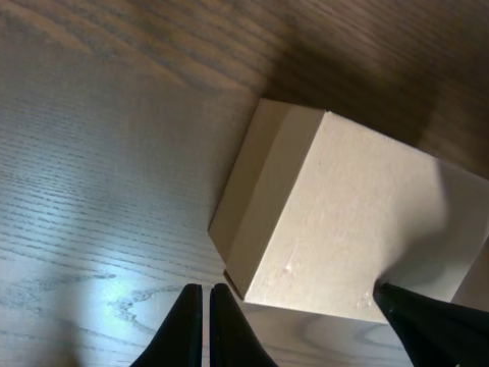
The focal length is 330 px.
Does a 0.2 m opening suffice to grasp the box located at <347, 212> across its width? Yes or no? yes
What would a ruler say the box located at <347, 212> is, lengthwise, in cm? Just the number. 21.0
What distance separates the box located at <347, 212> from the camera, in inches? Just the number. 8.7
